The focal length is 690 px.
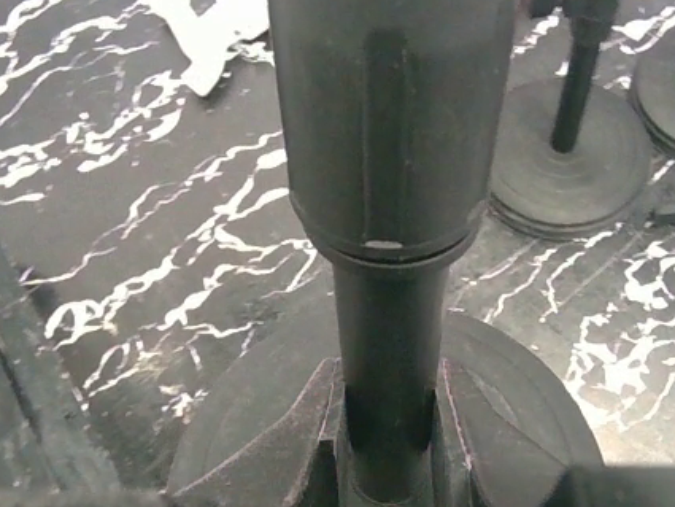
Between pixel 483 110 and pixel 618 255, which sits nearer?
pixel 483 110

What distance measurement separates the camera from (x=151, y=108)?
1.709ft

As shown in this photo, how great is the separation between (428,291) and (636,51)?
17.53 inches

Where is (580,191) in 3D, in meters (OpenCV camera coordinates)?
(0.150, -0.038, 0.413)

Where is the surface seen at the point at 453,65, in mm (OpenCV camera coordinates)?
(12, -19, 70)

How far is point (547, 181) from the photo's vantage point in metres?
0.419

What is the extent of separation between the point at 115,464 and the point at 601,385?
288 mm

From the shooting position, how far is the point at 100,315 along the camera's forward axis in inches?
17.99

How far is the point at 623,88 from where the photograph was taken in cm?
45.9

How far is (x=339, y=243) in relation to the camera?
8.9 cm

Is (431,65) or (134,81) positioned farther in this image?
(134,81)

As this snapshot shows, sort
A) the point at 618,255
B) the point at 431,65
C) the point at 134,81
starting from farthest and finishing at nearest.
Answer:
1. the point at 134,81
2. the point at 618,255
3. the point at 431,65

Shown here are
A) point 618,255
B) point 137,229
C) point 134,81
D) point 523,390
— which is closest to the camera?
point 523,390

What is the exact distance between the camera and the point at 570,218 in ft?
1.341

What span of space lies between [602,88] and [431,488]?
0.373m

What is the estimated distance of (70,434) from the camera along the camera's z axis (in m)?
0.429

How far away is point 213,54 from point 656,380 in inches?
14.60

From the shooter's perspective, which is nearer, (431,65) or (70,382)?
(431,65)

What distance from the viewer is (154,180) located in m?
0.494

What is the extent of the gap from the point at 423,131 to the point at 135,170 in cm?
45.3

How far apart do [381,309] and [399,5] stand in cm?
4.5

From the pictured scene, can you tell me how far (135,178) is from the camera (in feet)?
1.630

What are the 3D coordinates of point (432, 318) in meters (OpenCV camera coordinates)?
(0.015, 0.010, 0.104)
